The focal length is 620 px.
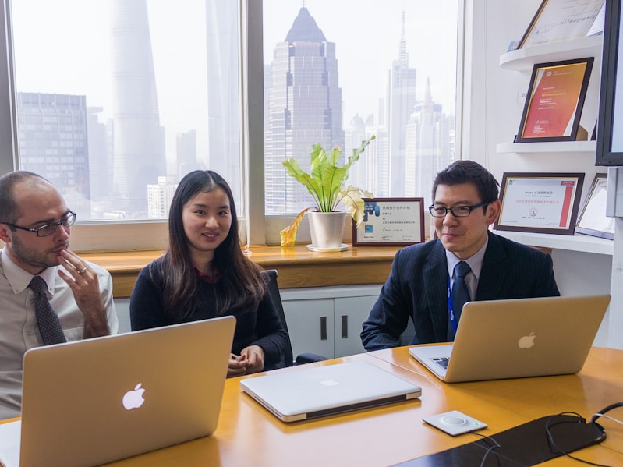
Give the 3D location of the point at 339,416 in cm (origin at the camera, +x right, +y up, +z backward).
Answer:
(6, -39, -133)

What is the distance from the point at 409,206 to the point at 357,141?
0.46 meters

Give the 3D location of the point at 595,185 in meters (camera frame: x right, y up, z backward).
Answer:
(1.25, 0.21, -2.75)

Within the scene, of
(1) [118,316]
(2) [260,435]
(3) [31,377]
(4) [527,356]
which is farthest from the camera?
(1) [118,316]

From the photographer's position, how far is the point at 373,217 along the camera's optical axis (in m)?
3.11

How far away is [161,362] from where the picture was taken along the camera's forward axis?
108cm

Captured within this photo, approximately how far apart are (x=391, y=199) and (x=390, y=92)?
620mm

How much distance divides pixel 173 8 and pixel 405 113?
4.29 feet

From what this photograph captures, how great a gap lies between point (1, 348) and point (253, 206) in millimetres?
1549

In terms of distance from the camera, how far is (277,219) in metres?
3.15

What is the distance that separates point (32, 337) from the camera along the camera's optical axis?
1728 millimetres

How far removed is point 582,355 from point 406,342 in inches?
28.4

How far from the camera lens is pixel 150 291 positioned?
1989 mm

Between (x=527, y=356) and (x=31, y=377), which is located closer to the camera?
(x=31, y=377)

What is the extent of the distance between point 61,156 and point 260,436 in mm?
1991

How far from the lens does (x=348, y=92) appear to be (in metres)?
3.25

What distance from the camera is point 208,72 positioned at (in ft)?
9.78

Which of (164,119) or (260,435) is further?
(164,119)

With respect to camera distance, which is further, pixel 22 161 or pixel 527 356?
pixel 22 161

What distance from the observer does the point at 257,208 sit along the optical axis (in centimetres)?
307

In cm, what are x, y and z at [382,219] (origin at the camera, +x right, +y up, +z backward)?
(36, 7, -311)

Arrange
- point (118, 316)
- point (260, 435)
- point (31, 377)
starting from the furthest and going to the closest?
point (118, 316) → point (260, 435) → point (31, 377)

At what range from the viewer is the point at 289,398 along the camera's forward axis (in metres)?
1.36
